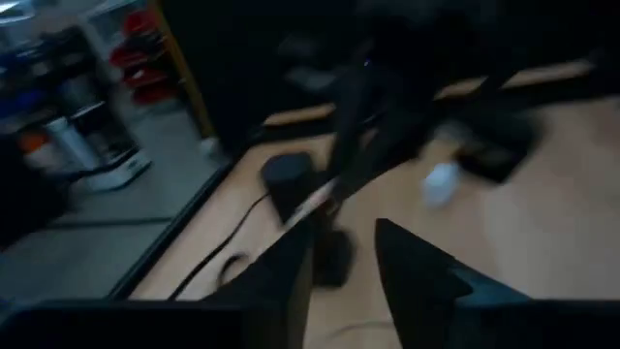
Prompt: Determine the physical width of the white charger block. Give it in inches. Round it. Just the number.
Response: 2

